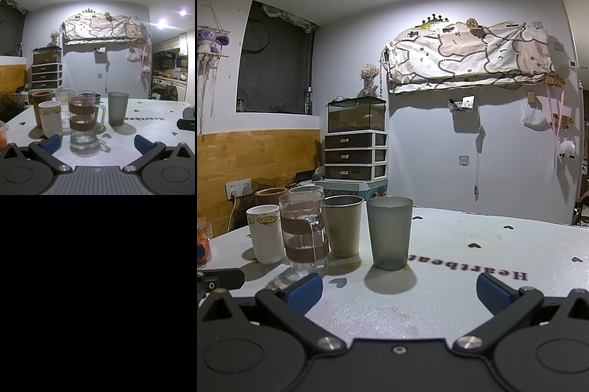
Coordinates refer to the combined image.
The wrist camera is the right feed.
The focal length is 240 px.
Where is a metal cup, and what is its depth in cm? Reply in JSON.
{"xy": [344, 229], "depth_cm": 40.9}
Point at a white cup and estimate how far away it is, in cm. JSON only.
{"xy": [265, 233], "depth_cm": 36.2}
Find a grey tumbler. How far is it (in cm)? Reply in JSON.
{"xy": [389, 236], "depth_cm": 37.1}
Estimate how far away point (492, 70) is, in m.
1.00
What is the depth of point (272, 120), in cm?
119.7
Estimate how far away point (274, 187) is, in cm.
128.5
